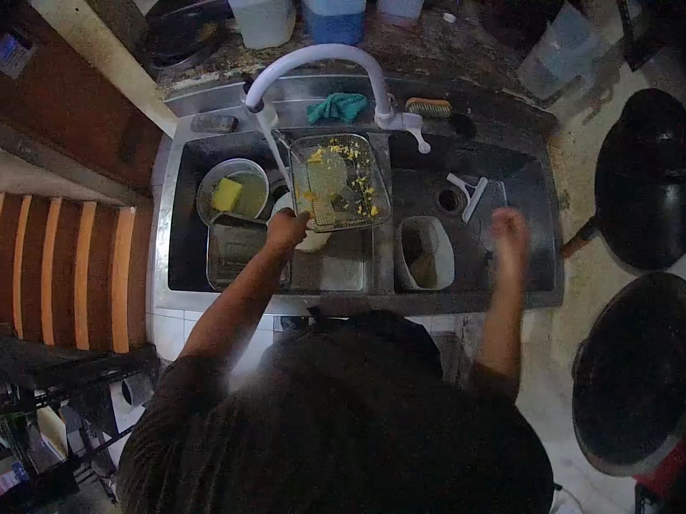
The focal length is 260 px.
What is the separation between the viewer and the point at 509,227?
16.25 inches

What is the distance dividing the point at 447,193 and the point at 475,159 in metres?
0.160

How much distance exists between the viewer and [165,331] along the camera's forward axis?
137.6cm

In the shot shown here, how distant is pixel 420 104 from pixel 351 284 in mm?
561

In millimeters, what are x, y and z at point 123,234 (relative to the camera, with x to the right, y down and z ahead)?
(-1346, -152, 1201)

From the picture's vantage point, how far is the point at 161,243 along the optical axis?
0.570m

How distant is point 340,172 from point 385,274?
28.7cm

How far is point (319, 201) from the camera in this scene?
0.618m

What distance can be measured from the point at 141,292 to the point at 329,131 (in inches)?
61.91

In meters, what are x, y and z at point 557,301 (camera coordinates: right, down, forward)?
(0.667, 0.129, 0.605)

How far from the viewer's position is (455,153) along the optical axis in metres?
0.759

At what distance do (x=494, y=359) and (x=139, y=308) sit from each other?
1.845 metres

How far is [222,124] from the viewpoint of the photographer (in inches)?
22.83

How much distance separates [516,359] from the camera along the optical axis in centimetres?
37.8

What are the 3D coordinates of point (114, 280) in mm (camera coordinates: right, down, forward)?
(-1414, 134, 1176)

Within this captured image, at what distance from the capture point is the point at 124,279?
1195 millimetres

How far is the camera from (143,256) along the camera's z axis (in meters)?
1.392
